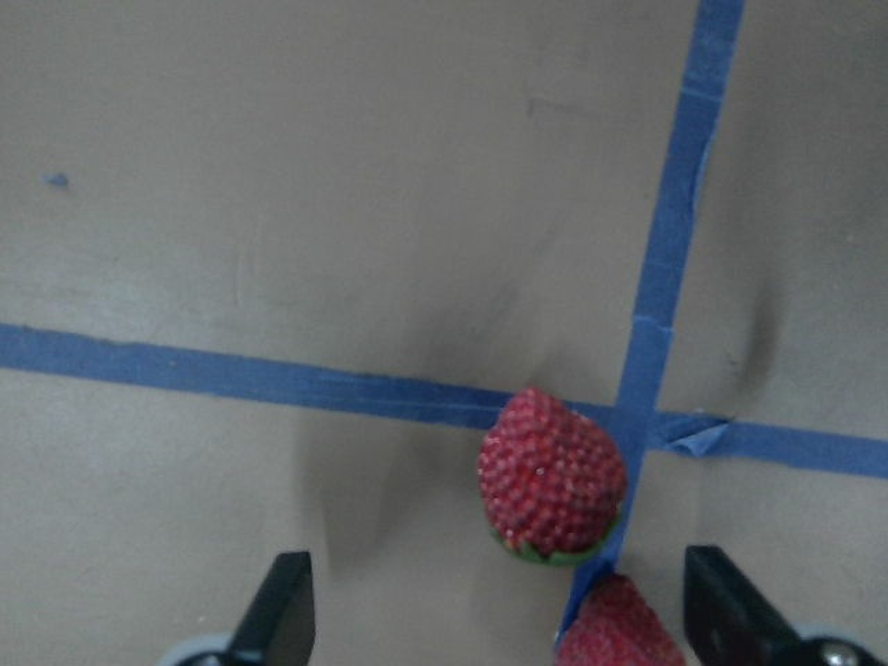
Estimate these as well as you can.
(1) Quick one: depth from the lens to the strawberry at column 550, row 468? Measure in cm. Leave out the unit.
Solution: 12.6
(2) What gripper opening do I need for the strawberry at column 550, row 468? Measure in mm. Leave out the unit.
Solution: 31
